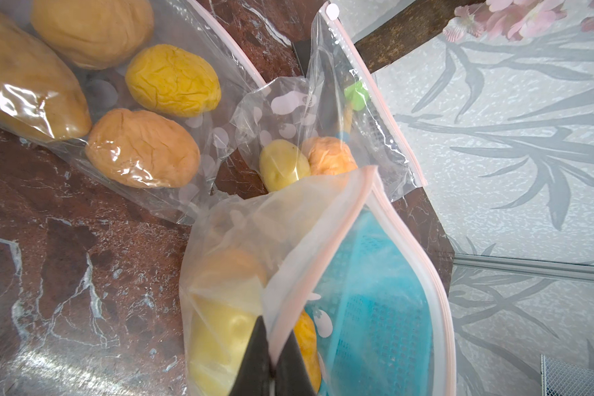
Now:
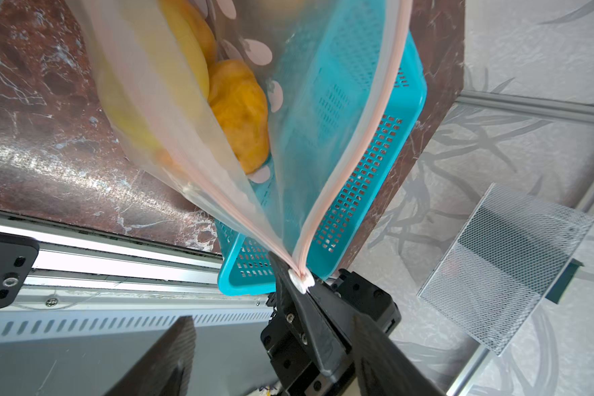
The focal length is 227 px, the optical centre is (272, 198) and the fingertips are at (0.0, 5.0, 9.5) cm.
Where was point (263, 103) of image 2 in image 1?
[313, 332]
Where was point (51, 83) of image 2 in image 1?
[131, 324]
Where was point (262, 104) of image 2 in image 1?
[312, 334]
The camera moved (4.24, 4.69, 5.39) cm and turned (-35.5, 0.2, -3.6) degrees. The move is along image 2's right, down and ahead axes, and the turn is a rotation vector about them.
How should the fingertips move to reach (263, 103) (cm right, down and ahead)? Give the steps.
Same point in image 1: (313, 332)
Lens distortion: small, but non-square pixels can throw off triangulation
Depth ≈ 19.2 cm
Right of the camera ≈ -0.8 cm
Down from the camera ≈ -7.5 cm
From the fingertips = (right, down, depth) - fingertips = (-0.8, -7.5, 19.2) - (0.0, 5.0, 9.5) = (-0.8, -12.5, 9.7) cm
Between the fingers? no
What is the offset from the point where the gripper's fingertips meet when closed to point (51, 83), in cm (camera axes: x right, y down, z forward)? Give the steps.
Same point in image 1: (131, 324)
Lens distortion: small
Corrected for the turn = (131, 324) rotated by (35.5, -0.2, 3.6) degrees = (143, 165)
Shift in x = 143 - 51 = 92 px
Pixels from centre = 143 - 272 = -129 px
Depth = (focal length × move right - pixels from centre × move ahead) / shift = (227 × 4.24 - (-129) × 5.39) / 92 = (962.48 - (-695.31)) / 92 = 1657.79 / 92 = 18.0 cm
Right of the camera ≈ -17.7 cm
Down from the camera ≈ -8.6 cm
From the fingertips = (right, down, depth) - fingertips = (-17.7, -8.6, 18.0) - (0.0, 5.0, 9.5) = (-17.7, -13.6, 8.5) cm
Between the fingers? no
